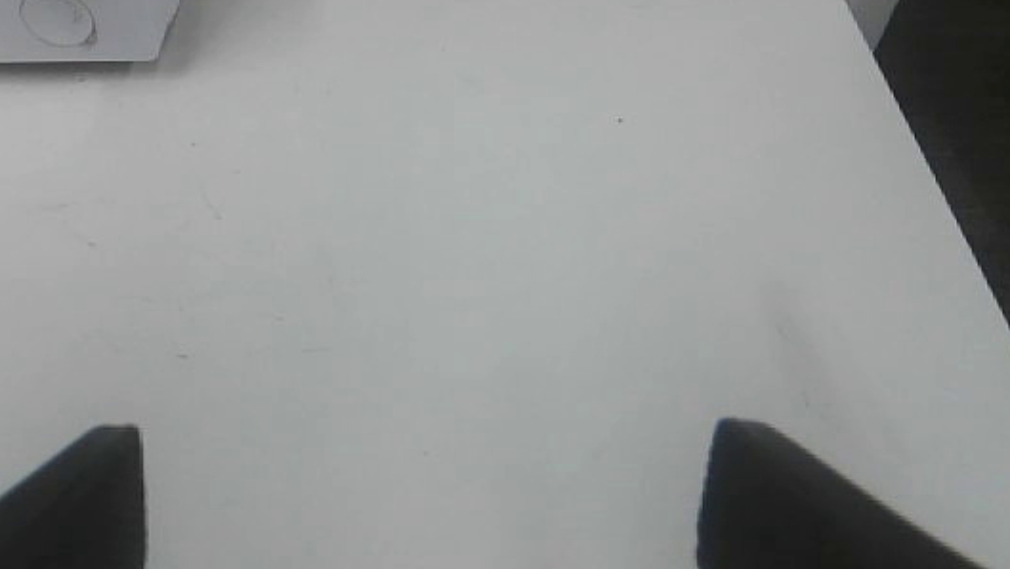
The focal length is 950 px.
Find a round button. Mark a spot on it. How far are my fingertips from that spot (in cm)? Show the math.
Where the fingertips would meet: at (425, 491), depth ≈ 12.0 cm
Round button: at (56, 14), depth ≈ 49.0 cm
Forward = object depth - fingertip depth = 49.0 - 12.0 = 37.0 cm
Right of the fingertips ≈ -18.8 cm
Down from the fingertips ≈ -14.8 cm
Total distance = √(forward² + right² + down²) = √(37.0² + (-18.8)² + (-14.8)²) = 44.1 cm
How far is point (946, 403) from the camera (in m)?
0.40
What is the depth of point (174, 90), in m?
0.52
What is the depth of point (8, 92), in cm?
52.2
